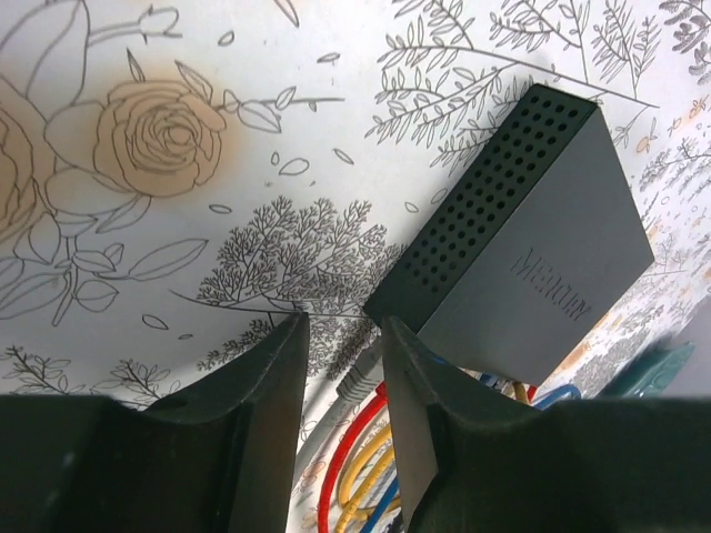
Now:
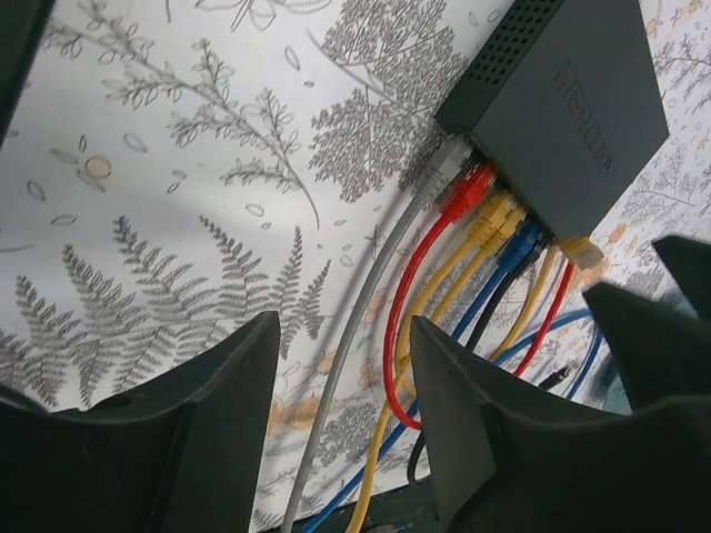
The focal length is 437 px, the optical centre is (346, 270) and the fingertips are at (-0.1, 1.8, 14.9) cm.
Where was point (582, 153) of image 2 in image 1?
[550, 310]
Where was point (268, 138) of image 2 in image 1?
[138, 399]
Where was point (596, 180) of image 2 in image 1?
[568, 324]
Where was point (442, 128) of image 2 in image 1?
[375, 321]
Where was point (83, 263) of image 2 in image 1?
out of view
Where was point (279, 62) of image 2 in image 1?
[136, 331]
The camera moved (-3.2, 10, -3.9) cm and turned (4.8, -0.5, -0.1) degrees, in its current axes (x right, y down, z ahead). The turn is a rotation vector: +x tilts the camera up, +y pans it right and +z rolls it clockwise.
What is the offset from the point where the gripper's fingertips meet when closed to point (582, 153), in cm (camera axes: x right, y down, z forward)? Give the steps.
Match in image 1: (550, 310)
Lens distortion: small
With the camera's turn undone = (550, 310) rotated by (-4.8, 0.5, 0.1) degrees = (557, 348)
Disparity in y = 348 - 153 = 195 px
Pixels from centre = 348 - 270 = 78 px
Depth = (focal length * move down - pixels from centre * move ahead) / disparity = (437 * 10 - 78 * (-3.9)) / 195 = (4370 - (-304.2)) / 195 = 4674.2 / 195 = 24.0 cm
Right of the camera: about 13.2 cm
Down from the camera: about -6.5 cm
From the fingertips = (right, down, depth) - fingertips = (13.2, -6.5, 24.0) - (-0.1, 1.8, 14.9) = (13.3, -8.3, 9.1) cm
Between the fingers? no
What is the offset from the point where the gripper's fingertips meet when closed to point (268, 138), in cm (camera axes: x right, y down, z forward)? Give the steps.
Match in image 1: (138, 399)
Lens distortion: small
With the camera's turn undone = (138, 399) rotated by (-4.8, 0.5, 0.1) degrees = (136, 439)
Disparity in y = 439 - 138 = 301 px
Pixels from centre = 439 - 270 = 169 px
Depth = (focal length * move down - pixels from centre * move ahead) / disparity = (437 * 10 - 169 * (-3.9)) / 301 = (4370 - (-659.1)) / 301 = 5029.1 / 301 = 16.7 cm
Right of the camera = (x - centre x) * depth / focal length = (268 - 346) * 16.7 / 437 = -3.0 cm
Down from the camera = (y - centre y) * depth / focal length = (138 - 270) * 16.7 / 437 = -5.0 cm
From the fingertips = (right, down, depth) - fingertips = (-3.0, -5.0, 16.7) - (-0.1, 1.8, 14.9) = (-2.9, -6.8, 1.8) cm
Between the fingers? no
